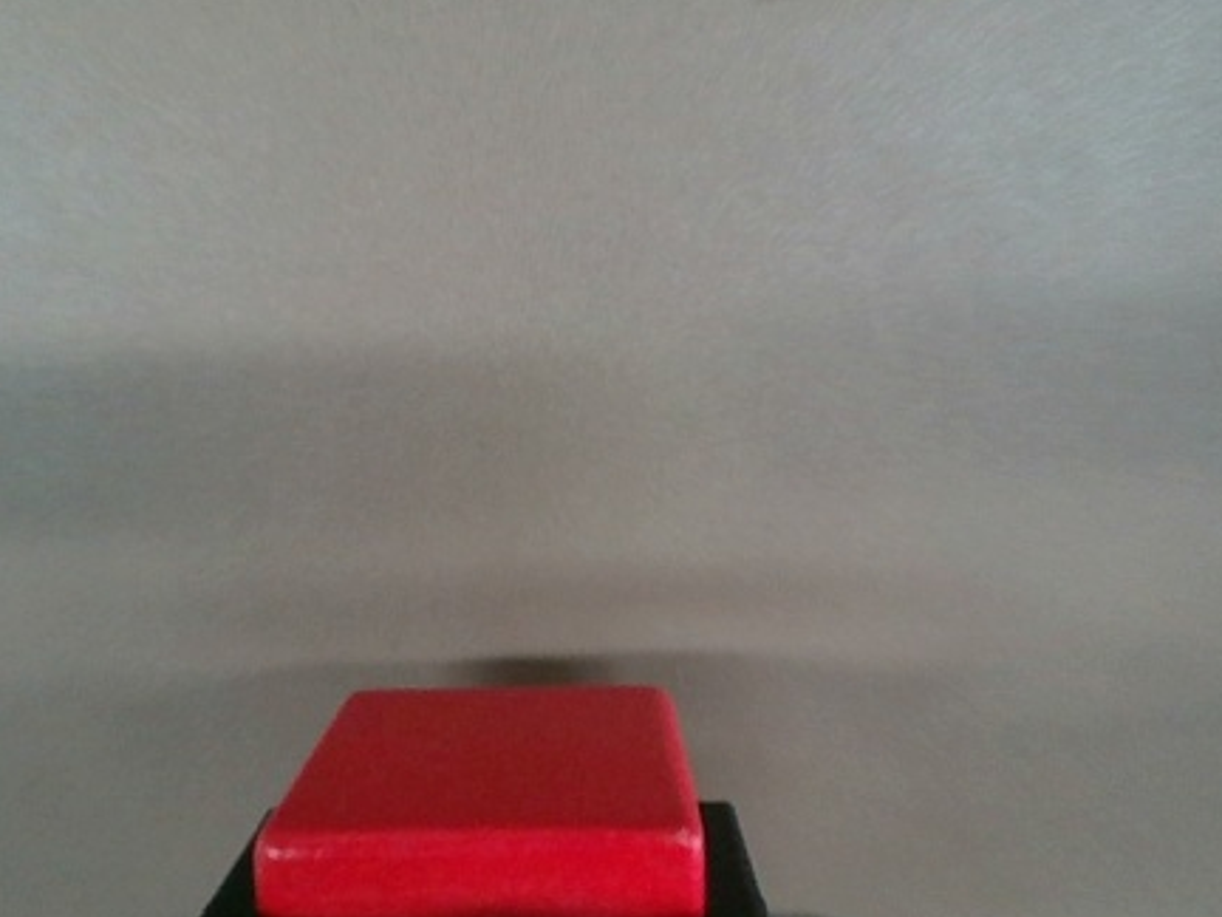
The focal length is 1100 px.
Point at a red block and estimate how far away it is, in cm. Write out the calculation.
Position in the image: (479, 864)
Edge pixels: (258, 900), (702, 900)
Size in the image = 702 − 258 = 444 px
Actual size ≈ 4.9 cm
Depth = focal length × actual size ÷ size in the image = 1100 × 4.9 ÷ 444 = 12.1 cm
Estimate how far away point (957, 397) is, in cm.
17.9
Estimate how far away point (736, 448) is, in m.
0.181
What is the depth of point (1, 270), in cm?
17.8
